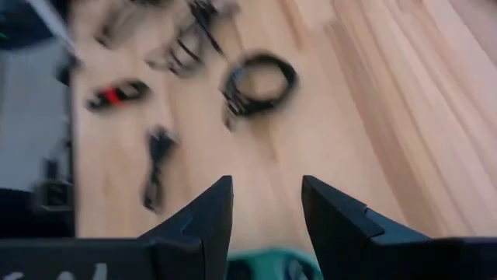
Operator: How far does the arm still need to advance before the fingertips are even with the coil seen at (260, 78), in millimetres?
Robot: About 266 millimetres
